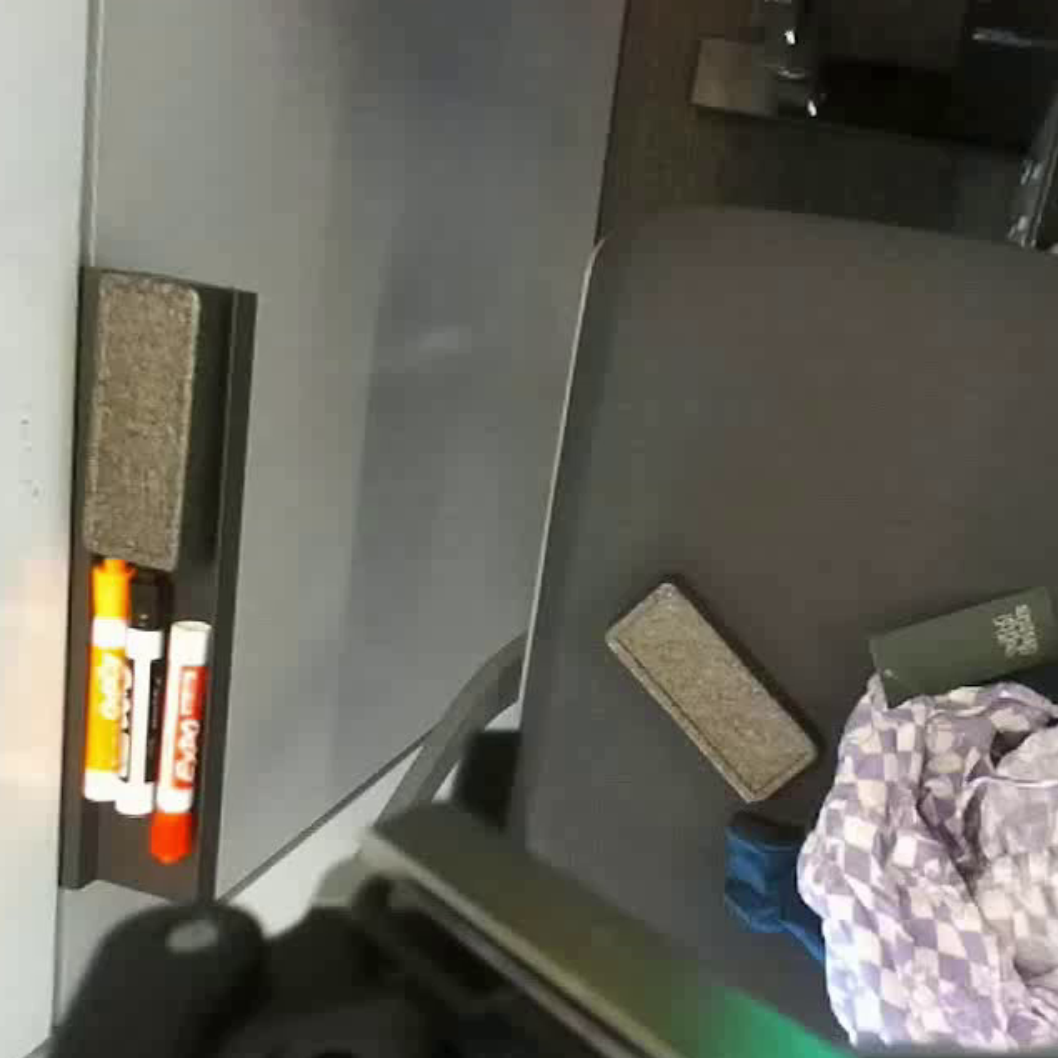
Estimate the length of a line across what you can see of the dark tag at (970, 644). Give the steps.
Physical size ≈ 9.6 cm
Edge pixels: (871, 667), (1055, 625)
Apparent size = sqrt((1055 - 871)^2 + (667 - 625)^2) = 189 px
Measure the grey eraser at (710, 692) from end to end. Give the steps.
Physical size ≈ 13.0 cm
Edge pixels: (635, 605), (790, 784)
Apparent size = sqrt((790 - 635)^2 + (784 - 605)^2) = 237 px
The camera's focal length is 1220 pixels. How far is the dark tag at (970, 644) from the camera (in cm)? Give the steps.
Distance = focal length * physical size / apparent size = 1220 * 9.6 / 189 = 62.0 cm
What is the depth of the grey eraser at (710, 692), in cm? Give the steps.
Distance = focal length * physical size / apparent size = 1220 * 13.0 / 237 = 66.9 cm
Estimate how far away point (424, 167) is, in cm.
88.2
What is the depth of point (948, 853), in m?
0.617
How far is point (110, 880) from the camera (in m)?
0.619
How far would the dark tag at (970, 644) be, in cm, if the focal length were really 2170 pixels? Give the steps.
Distance = focal length * physical size / apparent size = 2170 * 9.6 / 189 = 110.2 cm
